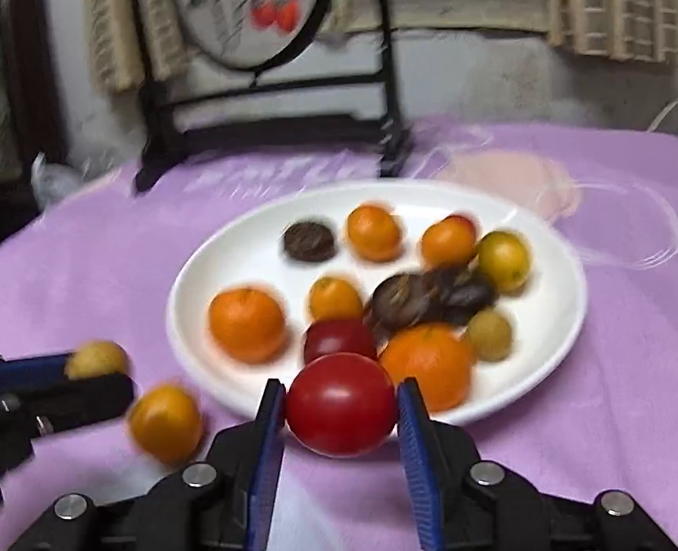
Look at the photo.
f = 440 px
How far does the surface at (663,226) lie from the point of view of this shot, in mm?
299
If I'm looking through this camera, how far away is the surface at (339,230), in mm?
358
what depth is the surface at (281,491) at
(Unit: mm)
178
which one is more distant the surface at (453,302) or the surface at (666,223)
surface at (666,223)
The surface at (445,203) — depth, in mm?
344
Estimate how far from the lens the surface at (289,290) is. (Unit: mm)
301
